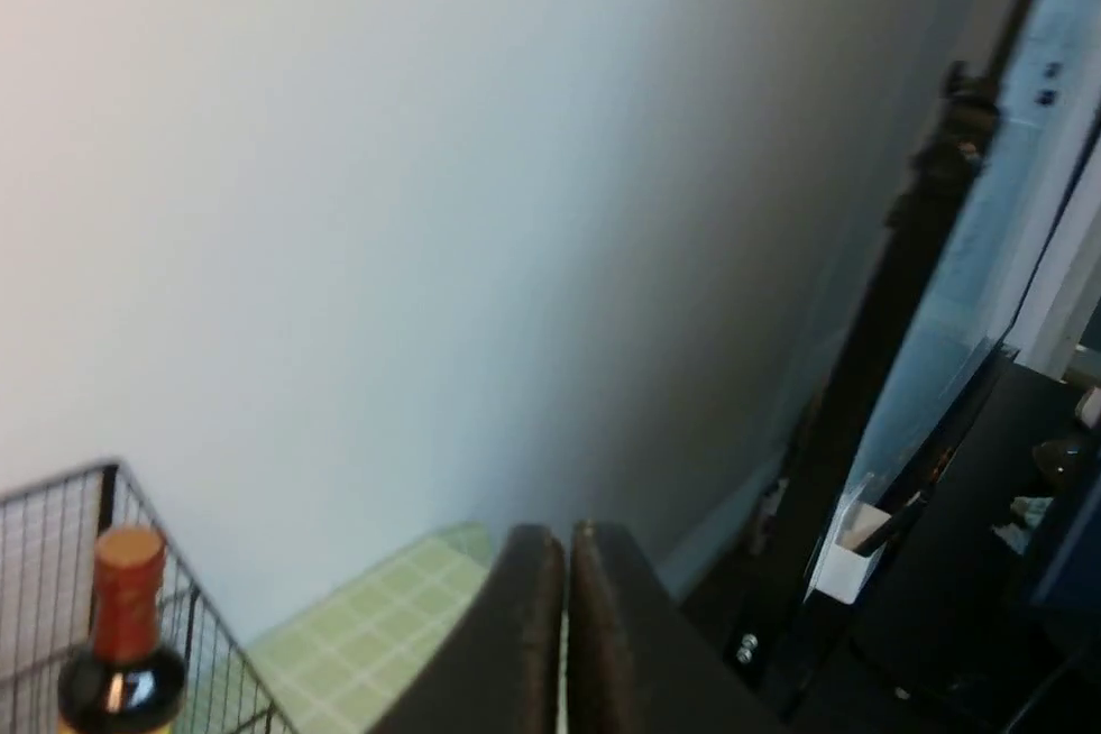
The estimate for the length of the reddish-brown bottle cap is 7 cm.
